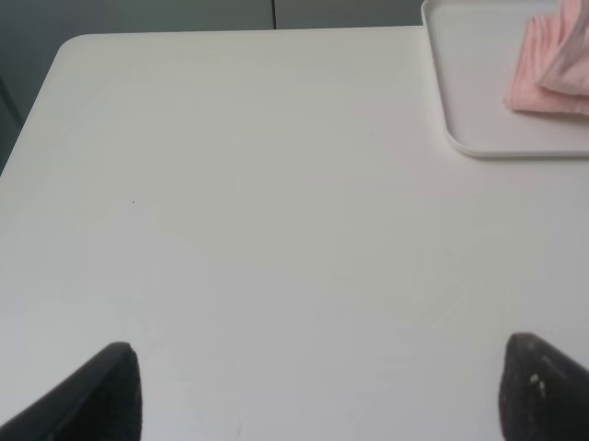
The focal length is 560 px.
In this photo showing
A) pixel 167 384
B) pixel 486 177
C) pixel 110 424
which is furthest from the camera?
pixel 486 177

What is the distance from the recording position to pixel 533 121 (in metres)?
0.548

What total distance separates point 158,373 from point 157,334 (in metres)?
0.030

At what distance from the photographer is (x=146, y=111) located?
0.564 meters

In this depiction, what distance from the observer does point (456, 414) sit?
1.209ft

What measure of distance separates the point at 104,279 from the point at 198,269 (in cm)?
7.2

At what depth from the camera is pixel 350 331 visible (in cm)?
40.8

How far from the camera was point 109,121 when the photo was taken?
1.821ft

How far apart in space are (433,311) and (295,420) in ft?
0.423

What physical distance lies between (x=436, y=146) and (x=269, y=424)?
0.299 metres

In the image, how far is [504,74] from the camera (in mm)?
592

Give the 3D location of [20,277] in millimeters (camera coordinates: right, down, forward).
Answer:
(-213, 47, 441)

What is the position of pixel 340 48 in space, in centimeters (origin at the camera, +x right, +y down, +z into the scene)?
(5.3, -18.9, 62.6)

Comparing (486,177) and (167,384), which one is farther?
(486,177)

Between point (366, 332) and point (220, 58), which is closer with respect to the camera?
point (366, 332)

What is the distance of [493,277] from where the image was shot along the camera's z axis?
1.428 ft

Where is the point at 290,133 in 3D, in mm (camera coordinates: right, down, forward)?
(-3, -82, 542)

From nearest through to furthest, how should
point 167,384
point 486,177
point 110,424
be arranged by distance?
point 110,424
point 167,384
point 486,177

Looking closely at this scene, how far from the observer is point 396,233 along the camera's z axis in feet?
1.521

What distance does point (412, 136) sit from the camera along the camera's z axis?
53.8cm

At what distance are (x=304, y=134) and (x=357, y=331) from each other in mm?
214

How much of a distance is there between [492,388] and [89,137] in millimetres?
414
